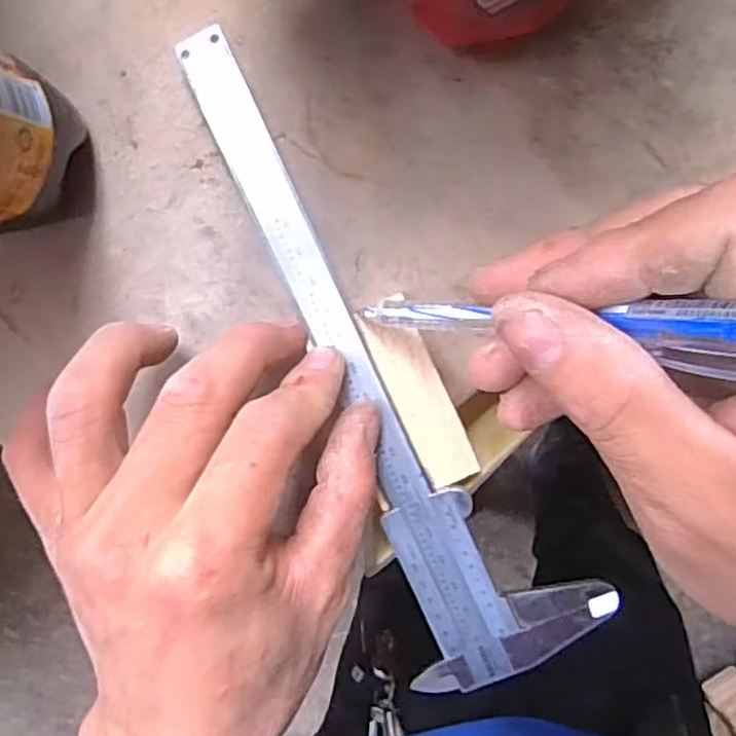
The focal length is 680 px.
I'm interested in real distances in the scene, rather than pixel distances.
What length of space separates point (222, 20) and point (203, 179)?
0.049 m

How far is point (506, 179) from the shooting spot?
0.217m

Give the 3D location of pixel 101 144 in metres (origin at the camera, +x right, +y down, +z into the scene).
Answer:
(-0.087, -0.073, 0.223)

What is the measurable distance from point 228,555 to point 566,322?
3.76 inches

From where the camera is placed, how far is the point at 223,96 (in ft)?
0.688

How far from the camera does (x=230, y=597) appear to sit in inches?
6.46

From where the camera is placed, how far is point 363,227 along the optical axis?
0.729 feet

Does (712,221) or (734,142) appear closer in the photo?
(712,221)

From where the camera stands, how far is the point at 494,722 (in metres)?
0.448

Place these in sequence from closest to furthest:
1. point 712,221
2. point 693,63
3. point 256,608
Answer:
point 712,221 → point 256,608 → point 693,63

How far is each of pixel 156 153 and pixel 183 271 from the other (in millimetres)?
39

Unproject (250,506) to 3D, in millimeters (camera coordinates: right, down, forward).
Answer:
(-29, 34, 170)

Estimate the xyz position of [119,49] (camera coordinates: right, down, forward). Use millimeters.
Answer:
(-79, -102, 219)

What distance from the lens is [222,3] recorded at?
0.214 m

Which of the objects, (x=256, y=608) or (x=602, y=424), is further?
(x=256, y=608)

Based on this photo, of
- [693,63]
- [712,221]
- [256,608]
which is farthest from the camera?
[693,63]

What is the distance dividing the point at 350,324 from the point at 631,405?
0.350 ft

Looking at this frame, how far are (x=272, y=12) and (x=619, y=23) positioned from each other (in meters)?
0.106

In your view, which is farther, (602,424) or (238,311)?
(238,311)

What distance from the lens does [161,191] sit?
0.224 m

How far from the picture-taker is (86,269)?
0.231 metres

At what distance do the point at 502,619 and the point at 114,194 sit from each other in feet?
0.622

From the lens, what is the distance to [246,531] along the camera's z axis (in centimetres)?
16.8
